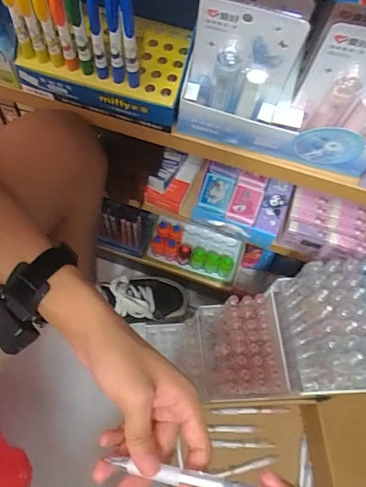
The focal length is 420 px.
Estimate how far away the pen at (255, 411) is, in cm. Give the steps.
Edges: (210, 412), (290, 409)
True size across the line of sight ≈ 14.6 cm
Size in the image = √((290 − 210)² + (412 − 409)²) = 80 px
Depth = focal length × true size / size in the image = 420 × 14.6 / 80 = 76.7 cm
